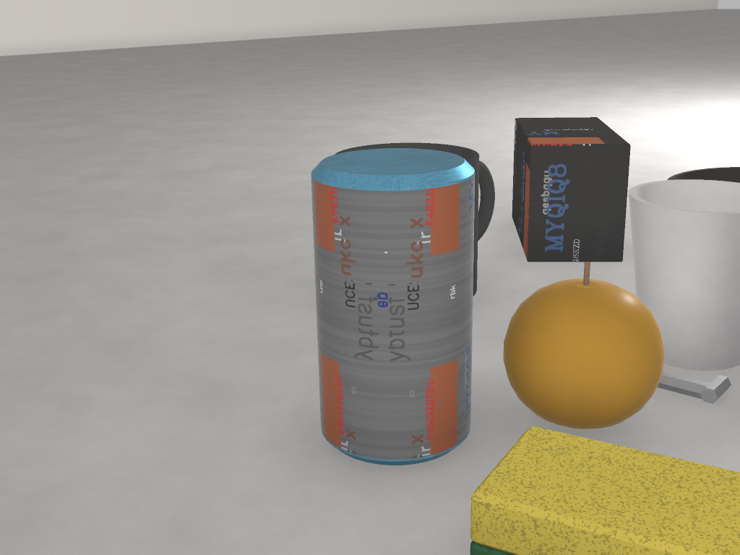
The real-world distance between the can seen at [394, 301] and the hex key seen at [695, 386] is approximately 7 inches.
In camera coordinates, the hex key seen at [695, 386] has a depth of 17 inches.
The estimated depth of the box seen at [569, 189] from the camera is 25 inches.
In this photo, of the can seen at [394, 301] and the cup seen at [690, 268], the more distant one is the cup.
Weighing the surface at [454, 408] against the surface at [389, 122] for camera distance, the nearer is the surface at [454, 408].
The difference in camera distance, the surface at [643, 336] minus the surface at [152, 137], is -32 inches.
